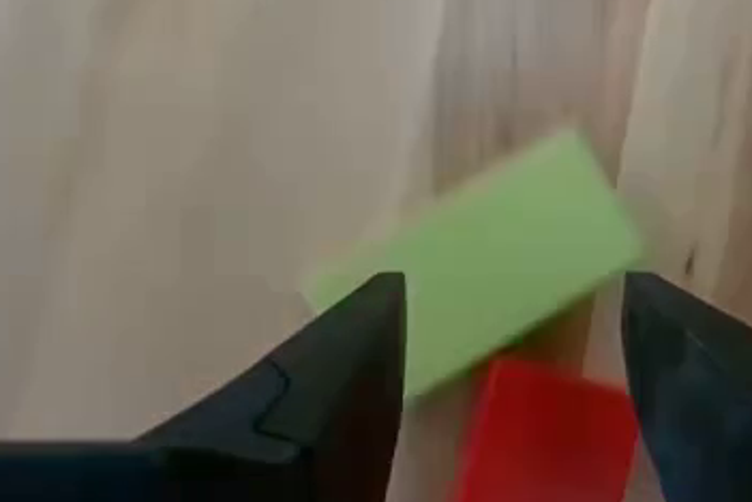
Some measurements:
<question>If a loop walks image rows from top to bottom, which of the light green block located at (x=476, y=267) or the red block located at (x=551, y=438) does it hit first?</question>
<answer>the light green block</answer>
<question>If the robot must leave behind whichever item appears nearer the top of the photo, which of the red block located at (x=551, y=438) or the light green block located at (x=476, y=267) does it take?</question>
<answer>the red block</answer>
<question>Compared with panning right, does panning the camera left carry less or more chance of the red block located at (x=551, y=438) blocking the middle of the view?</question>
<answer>less</answer>
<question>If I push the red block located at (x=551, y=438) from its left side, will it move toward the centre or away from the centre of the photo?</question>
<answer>away from the centre</answer>
